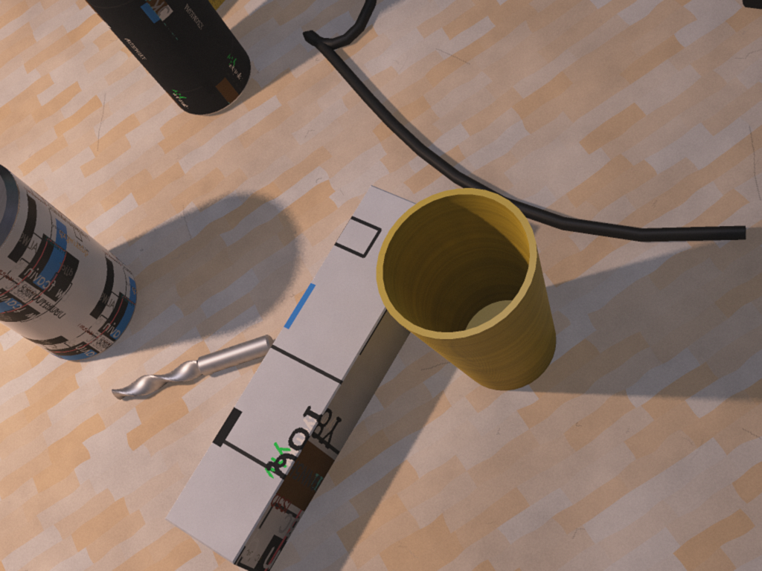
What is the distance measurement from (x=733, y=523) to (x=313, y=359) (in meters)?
0.208

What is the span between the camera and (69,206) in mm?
703

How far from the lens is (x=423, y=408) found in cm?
57.2

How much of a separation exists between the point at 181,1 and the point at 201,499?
10.51 inches

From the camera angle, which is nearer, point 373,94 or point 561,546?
point 561,546

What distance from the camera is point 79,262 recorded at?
600 mm

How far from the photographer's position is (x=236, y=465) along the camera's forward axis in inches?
21.67

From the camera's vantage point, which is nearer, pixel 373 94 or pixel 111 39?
pixel 373 94

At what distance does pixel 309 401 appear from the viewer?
0.552 m

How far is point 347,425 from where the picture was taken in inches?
22.54

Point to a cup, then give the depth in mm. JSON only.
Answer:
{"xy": [469, 283], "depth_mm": 559}

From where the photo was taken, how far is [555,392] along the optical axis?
1.814 feet

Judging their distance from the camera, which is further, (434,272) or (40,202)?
(40,202)

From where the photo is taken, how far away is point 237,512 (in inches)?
21.26

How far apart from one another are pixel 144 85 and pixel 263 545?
321mm

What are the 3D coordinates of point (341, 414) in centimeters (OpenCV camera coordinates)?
(-1.9, 6.3, 56.3)

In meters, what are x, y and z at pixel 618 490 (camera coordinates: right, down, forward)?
(0.108, 0.094, 0.524)

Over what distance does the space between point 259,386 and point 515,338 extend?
13.9 cm
